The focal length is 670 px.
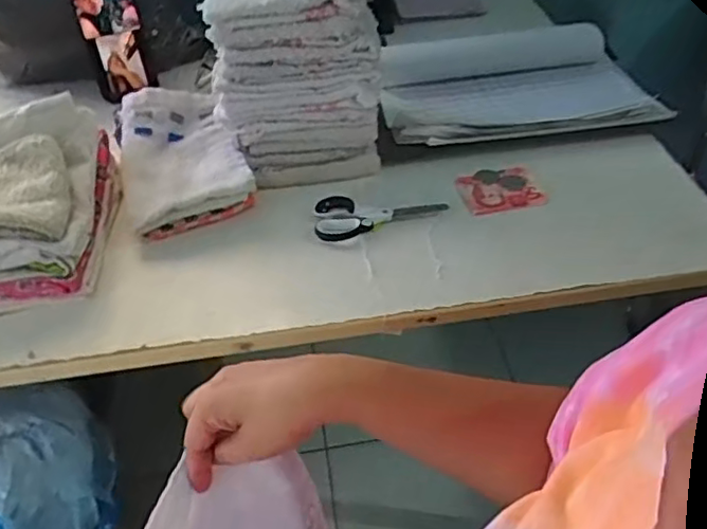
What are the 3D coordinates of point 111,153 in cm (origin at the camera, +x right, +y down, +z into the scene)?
(-28.3, -13.0, 78.5)

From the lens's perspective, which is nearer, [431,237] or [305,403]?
[305,403]

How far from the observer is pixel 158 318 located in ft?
2.125

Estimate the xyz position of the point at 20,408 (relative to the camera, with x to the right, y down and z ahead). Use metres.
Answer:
(-0.341, 0.148, 0.687)

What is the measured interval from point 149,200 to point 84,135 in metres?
0.113

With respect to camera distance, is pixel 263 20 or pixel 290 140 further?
pixel 290 140

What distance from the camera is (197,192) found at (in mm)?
686

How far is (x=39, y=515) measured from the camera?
2.306 feet

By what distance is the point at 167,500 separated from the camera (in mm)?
485

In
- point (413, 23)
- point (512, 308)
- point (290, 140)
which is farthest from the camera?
point (413, 23)

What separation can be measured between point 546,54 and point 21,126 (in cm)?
64.0

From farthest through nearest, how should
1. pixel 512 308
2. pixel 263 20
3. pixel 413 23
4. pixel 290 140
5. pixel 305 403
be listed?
pixel 413 23, pixel 290 140, pixel 263 20, pixel 512 308, pixel 305 403

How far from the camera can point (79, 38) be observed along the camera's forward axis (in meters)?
0.870

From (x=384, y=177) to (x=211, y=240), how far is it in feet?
0.668

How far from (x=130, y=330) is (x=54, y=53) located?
46.8 cm

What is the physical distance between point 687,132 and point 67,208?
3.011 ft

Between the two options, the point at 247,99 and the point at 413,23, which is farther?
the point at 413,23

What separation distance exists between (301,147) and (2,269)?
1.045 ft

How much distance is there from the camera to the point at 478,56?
2.881 feet

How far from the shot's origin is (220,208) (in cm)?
68.8

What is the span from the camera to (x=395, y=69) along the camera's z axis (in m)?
0.857

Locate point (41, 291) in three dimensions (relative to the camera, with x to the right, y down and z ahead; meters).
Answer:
(-0.286, 0.025, 0.616)

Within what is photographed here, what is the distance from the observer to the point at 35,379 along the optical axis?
1.900 feet
